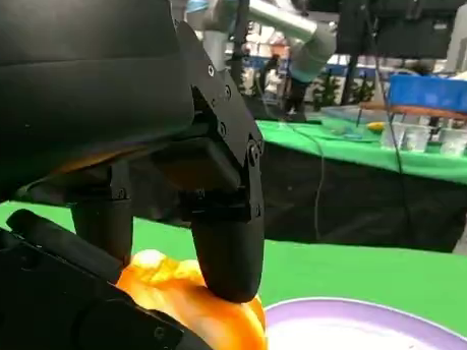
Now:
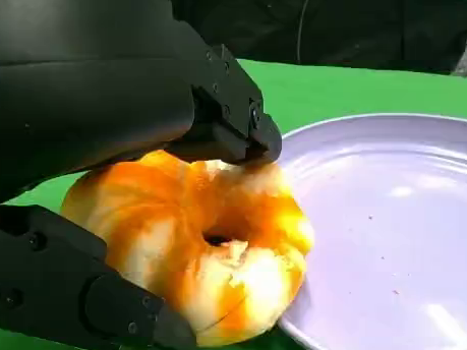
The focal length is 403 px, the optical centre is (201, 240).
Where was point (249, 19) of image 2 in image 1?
[273, 197]
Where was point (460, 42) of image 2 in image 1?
[460, 216]
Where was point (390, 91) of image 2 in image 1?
[385, 266]
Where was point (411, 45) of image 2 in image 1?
[416, 218]
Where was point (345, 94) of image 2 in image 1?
[345, 269]
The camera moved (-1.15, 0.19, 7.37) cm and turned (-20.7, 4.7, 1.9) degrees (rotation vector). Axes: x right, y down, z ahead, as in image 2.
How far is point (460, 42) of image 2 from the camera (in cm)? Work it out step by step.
In image 1: (460, 216)
Lens distortion: too large to triangulate
Depth by eye ≈ 82.4 cm
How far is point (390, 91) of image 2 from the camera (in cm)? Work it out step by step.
In image 1: (385, 266)
Lens distortion: small
Corrected for the turn = (385, 266) rotated by (20.7, -4.7, -1.9) degrees = (352, 113)
Disparity in x = 352 - 390 = -38 px
Pixels from centre = 352 - 201 = 151 px
Depth = (focal length · move right - pixels from centre · move ahead) / disparity = (403 · (-1.15) - 151 · 7.37) / (-38) = (-463.45 - 1112.87) / (-38) = -1576.32 / (-38) = 41.5 cm
